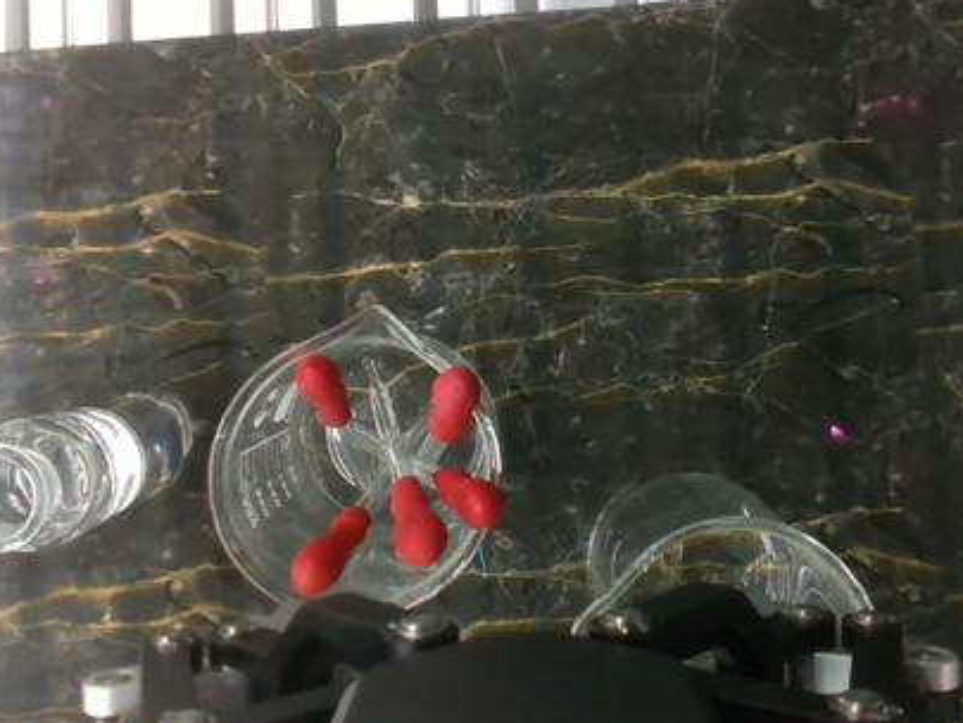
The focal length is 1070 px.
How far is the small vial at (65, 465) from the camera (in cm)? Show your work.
Physical size ~ 4.2 cm
Endpoints: (55, 414), (79, 536)
Size in the image = sqrt((79 - 55)**2 + (536 - 414)**2) = 124 px
Depth = focal length * physical size / size in the image = 1070 * 4.2 / 124 = 36.2 cm
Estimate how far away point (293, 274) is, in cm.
42.1
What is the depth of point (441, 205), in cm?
42.2
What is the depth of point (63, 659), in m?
0.420
